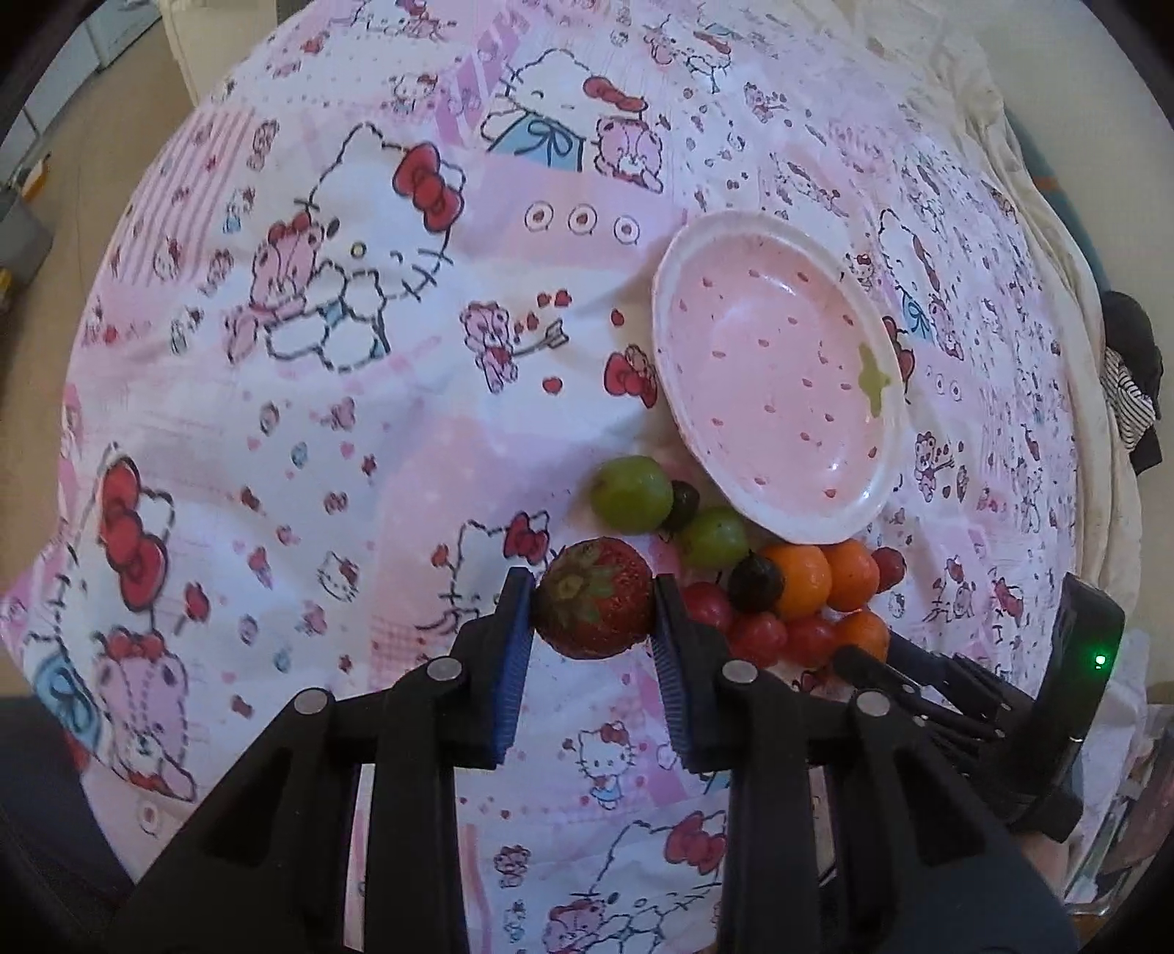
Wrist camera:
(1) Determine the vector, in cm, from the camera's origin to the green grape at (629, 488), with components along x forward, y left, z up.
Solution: [17.8, -1.6, -0.7]
